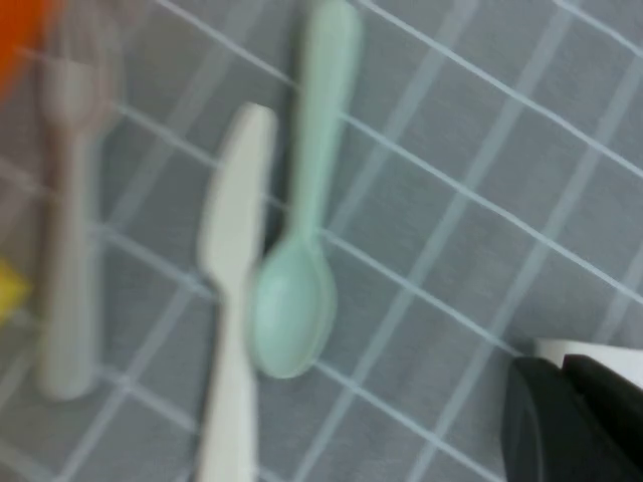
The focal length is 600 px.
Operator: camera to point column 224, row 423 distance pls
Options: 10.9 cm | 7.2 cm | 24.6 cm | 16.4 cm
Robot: 24.6 cm
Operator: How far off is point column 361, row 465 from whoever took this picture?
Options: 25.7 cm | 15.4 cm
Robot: 25.7 cm
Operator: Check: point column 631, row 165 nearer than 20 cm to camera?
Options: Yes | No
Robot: No
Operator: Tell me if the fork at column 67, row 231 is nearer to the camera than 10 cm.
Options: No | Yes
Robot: No
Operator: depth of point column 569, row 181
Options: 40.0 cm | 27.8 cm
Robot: 27.8 cm
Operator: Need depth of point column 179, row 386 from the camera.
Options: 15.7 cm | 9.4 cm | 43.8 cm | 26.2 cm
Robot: 26.2 cm
